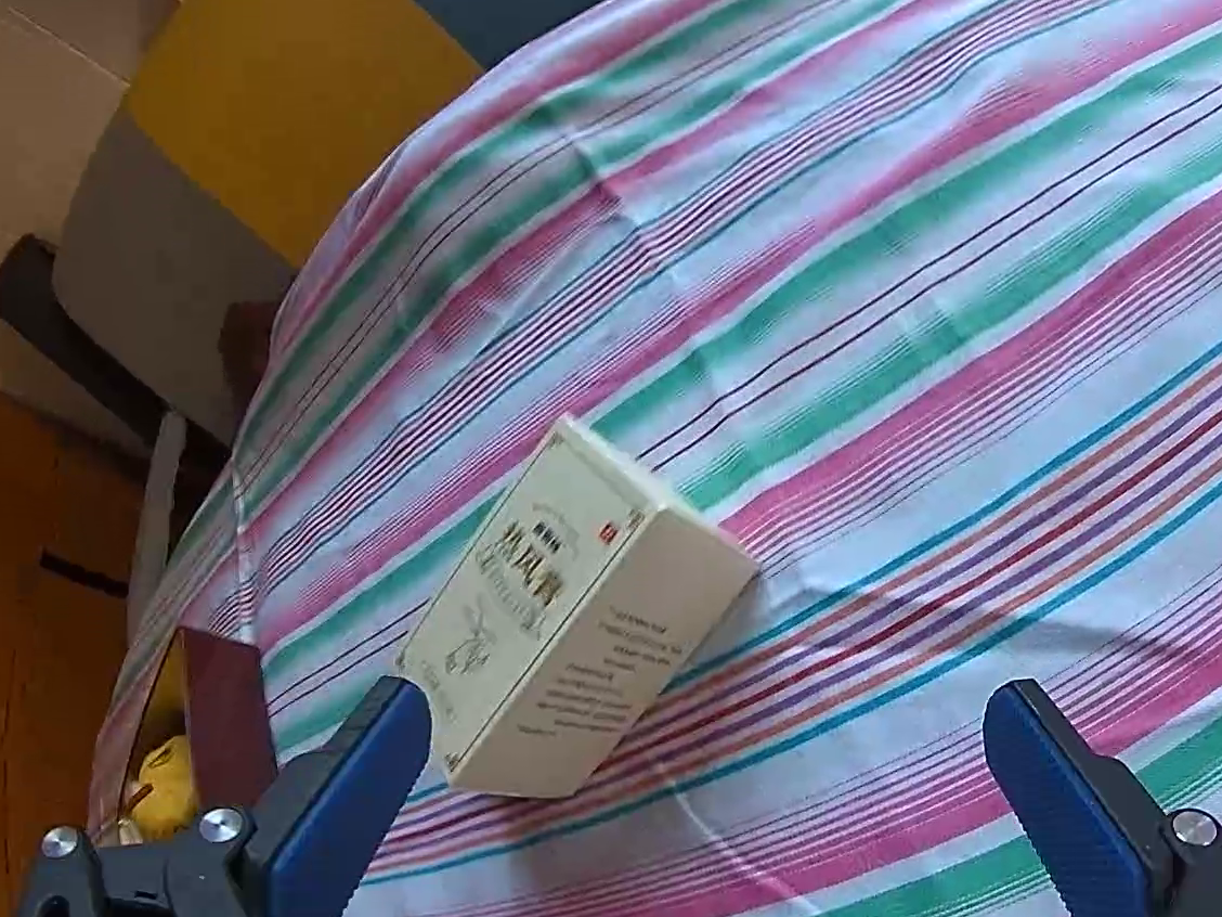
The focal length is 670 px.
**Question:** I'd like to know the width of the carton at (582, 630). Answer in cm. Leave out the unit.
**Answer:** 6.9

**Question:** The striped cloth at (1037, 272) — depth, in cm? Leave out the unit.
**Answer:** 17.5

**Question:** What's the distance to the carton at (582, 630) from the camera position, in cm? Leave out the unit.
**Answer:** 15.9

